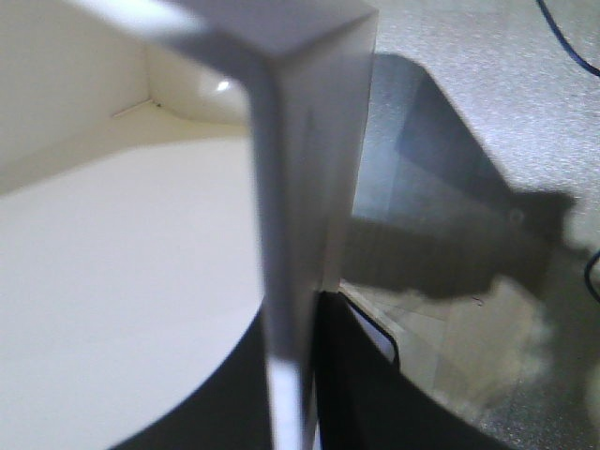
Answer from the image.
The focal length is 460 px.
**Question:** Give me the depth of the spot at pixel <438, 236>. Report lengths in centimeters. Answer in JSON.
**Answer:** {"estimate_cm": 71.6}

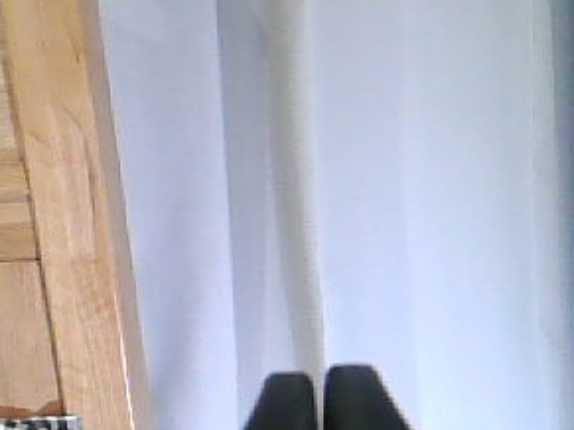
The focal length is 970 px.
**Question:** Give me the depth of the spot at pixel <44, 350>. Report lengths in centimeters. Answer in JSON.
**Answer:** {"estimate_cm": 82.2}

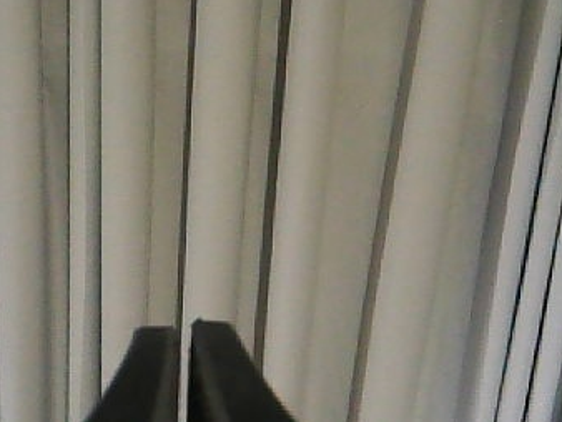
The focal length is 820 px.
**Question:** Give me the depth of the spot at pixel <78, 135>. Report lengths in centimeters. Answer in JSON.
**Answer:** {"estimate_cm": 96.2}

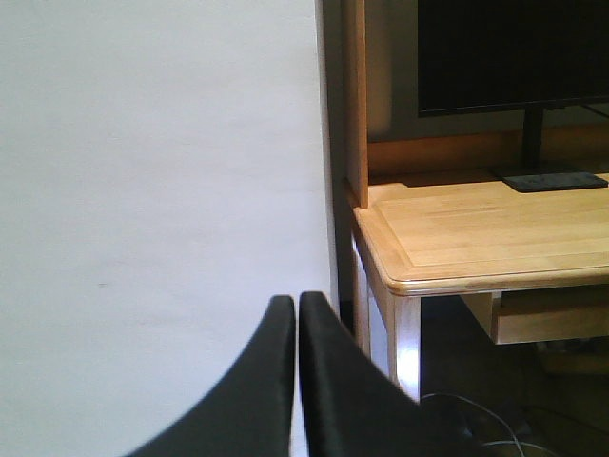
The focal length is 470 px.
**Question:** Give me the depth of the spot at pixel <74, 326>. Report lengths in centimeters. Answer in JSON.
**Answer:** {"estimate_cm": 96.4}

